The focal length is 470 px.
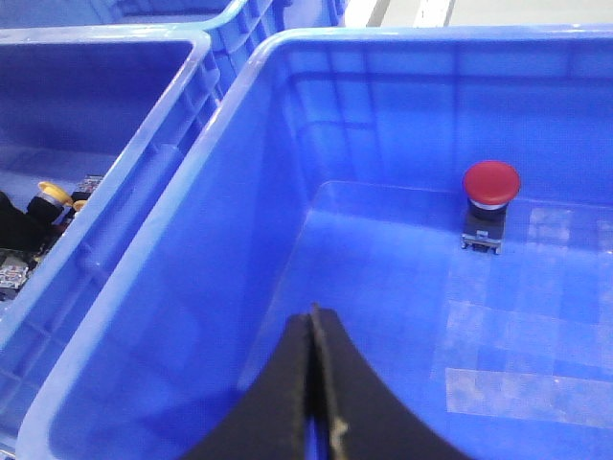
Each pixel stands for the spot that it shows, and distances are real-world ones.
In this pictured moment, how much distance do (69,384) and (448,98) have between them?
292 millimetres

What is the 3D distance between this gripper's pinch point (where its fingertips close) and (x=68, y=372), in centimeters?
14.7

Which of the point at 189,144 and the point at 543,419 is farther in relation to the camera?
the point at 189,144

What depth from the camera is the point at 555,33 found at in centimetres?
28.3

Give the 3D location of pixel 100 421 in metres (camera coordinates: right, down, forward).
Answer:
(-0.099, 0.094, 0.222)

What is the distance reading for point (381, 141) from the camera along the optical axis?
39.6 centimetres

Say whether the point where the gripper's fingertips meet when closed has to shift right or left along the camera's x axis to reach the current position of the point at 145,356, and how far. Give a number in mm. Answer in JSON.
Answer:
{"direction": "left", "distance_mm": 88}

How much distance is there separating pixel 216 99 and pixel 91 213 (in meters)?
0.154

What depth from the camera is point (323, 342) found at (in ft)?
0.314

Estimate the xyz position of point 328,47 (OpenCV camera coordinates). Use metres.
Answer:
(0.013, -0.125, 0.340)

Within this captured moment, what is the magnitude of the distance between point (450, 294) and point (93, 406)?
0.845ft

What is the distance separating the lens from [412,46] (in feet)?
1.041

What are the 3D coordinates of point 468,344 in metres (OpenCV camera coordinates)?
(0.114, 0.090, 0.340)

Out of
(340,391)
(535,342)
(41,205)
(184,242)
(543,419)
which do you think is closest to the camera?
(340,391)

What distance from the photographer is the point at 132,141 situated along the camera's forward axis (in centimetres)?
30.7

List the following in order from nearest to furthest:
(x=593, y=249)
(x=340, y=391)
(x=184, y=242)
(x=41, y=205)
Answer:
(x=340, y=391) < (x=184, y=242) < (x=593, y=249) < (x=41, y=205)

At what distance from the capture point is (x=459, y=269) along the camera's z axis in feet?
1.235

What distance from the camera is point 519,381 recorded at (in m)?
0.317

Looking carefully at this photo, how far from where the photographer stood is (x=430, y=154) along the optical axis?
15.31 inches

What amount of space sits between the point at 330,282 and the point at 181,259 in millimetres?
154

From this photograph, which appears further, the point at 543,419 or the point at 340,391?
the point at 543,419

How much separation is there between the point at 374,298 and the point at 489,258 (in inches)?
3.84

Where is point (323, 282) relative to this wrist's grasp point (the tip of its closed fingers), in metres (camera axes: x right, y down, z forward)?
(0.010, 0.020, 0.275)

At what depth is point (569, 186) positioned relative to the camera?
368 mm

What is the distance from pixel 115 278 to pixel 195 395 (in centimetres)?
10.2

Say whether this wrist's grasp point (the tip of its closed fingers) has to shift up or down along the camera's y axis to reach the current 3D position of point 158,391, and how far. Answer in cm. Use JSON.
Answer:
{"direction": "down", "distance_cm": 6.3}
